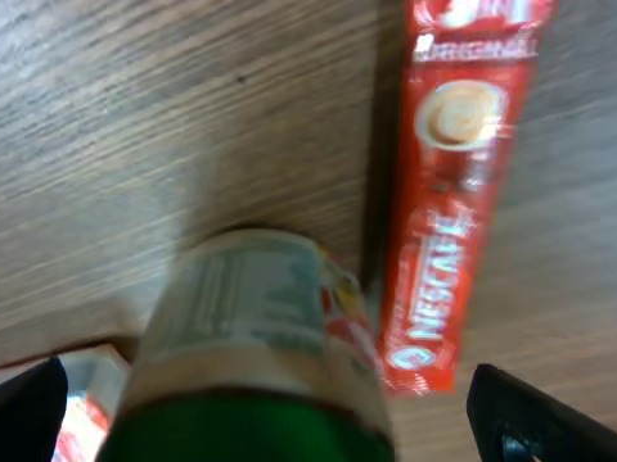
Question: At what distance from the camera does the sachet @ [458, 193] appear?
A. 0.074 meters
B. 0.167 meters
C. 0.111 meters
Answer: C.

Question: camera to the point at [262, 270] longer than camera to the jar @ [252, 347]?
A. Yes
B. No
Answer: A.

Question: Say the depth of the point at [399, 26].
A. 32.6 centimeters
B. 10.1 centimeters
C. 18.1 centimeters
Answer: B.

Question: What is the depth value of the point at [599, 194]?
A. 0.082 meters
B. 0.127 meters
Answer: B.

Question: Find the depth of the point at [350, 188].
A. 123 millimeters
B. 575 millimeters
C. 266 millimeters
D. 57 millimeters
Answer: A.

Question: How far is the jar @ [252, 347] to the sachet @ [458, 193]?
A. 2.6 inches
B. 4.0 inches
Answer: A.

